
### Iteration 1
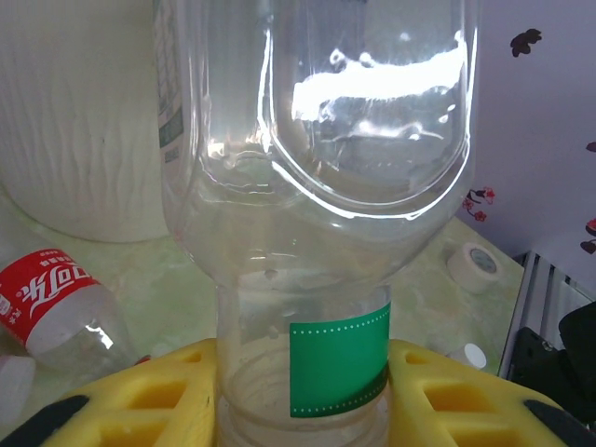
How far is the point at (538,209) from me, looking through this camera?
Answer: 627 mm

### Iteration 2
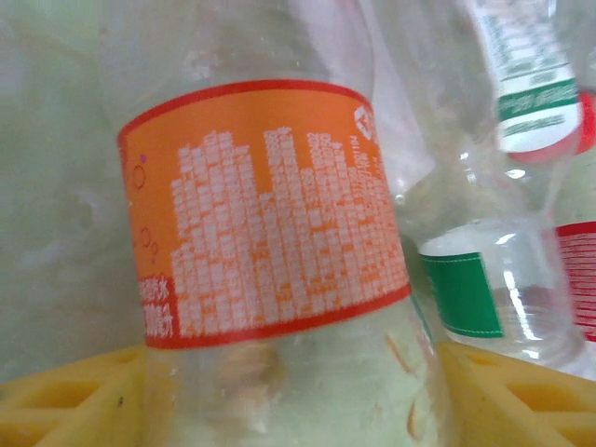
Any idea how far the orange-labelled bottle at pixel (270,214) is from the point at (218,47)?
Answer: 81 mm
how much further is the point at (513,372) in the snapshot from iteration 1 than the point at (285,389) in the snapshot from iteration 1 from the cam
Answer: 364 mm
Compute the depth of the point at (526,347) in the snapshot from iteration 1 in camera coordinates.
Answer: 465 mm
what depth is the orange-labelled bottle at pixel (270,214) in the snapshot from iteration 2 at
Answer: 64 mm
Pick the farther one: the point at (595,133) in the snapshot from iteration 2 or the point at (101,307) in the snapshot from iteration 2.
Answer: the point at (595,133) in the snapshot from iteration 2
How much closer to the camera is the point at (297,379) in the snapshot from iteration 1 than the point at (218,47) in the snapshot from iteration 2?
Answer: 53 mm
